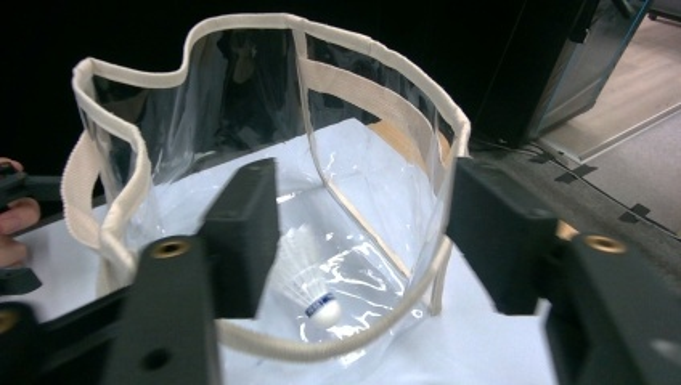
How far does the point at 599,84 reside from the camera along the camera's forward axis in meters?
1.709

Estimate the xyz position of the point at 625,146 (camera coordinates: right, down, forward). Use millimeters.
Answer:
(1345, -214, 1630)

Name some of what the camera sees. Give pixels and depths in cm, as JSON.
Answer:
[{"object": "bag", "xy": [378, 105], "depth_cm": 28.0}, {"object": "white shuttlecock", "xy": [310, 292], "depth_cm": 33.4}]

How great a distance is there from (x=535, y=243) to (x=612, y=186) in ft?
5.723

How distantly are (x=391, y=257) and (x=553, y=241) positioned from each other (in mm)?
286

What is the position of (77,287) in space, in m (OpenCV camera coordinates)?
(-0.254, 0.093, 0.336)

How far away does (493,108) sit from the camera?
4.560ft

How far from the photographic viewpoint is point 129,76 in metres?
0.236

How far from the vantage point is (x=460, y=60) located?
1340mm

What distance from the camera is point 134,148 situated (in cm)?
18.2

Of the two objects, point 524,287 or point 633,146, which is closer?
point 524,287

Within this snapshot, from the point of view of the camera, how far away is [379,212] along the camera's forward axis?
15.83 inches

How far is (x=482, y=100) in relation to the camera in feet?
4.397

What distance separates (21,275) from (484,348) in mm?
361

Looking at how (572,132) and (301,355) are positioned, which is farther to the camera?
(572,132)

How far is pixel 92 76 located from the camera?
233mm

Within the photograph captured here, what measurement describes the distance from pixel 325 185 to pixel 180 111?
0.643 feet

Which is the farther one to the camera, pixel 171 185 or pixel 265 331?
pixel 171 185
